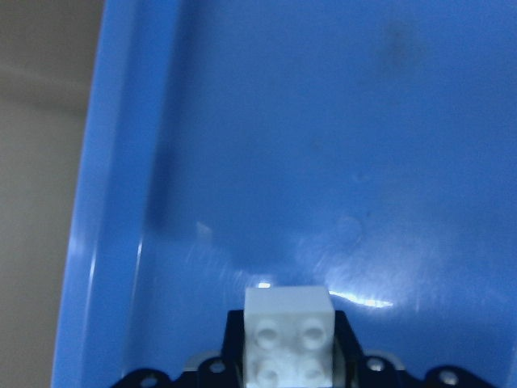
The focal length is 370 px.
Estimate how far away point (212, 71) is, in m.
0.181
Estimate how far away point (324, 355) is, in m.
0.132
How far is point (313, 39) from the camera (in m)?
0.181
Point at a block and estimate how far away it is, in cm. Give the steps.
Position in the image: (287, 319)
Edges: (245, 337), (333, 337)
Size in the image = 333 - 245 = 88 px
True size: about 3.1 cm
Depth = focal length * true size / size in the image = 370 * 3.1 / 88 = 13.0 cm
